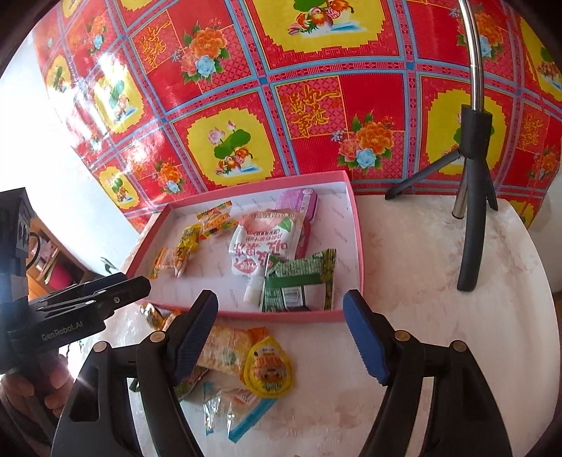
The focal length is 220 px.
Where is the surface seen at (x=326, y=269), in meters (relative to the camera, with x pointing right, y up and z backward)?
(0.036, -0.027, -0.167)

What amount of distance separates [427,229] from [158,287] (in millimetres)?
325

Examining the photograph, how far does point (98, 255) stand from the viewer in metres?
0.767

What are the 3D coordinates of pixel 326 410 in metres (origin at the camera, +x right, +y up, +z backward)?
(0.032, -0.126, -0.115)

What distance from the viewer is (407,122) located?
0.172m

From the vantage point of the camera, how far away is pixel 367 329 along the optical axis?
7.7cm

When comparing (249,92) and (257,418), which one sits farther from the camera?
(249,92)

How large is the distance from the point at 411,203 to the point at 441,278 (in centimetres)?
10.4

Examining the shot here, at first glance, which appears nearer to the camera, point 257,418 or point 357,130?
point 257,418

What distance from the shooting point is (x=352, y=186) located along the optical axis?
253mm

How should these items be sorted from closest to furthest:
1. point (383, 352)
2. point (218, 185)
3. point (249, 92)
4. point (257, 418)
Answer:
1. point (383, 352)
2. point (257, 418)
3. point (249, 92)
4. point (218, 185)

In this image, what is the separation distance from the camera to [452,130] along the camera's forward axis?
156 mm

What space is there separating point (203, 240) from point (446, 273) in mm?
282

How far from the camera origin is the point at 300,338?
0.161 metres

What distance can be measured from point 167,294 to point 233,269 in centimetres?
9.8

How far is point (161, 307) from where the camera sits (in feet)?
0.658

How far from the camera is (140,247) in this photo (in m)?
0.258

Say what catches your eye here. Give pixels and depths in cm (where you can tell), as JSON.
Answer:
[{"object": "white-pink spout pouch", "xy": [262, 246], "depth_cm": 19.5}, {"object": "shallow pink box", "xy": [355, 225], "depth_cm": 19.3}, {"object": "green packet", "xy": [299, 281], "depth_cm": 15.6}, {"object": "black tripod", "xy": [472, 197]}, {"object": "yellow-orange jelly cup", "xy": [269, 369], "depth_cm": 13.3}]
